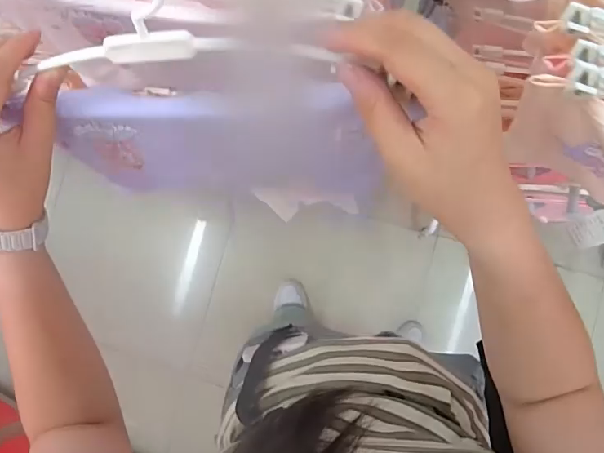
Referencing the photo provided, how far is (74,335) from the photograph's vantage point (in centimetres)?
35.4

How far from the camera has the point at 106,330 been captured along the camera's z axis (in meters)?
1.56

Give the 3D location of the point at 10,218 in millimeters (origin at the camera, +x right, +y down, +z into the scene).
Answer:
(-177, -2, 271)

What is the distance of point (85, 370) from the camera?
1.192 ft

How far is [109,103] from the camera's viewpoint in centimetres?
28.7

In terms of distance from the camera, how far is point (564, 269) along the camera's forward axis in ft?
4.54

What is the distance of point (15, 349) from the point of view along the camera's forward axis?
0.32 metres

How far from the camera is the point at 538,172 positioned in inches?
22.87

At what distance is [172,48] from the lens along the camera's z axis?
22.9 centimetres

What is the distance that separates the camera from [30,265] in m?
0.30
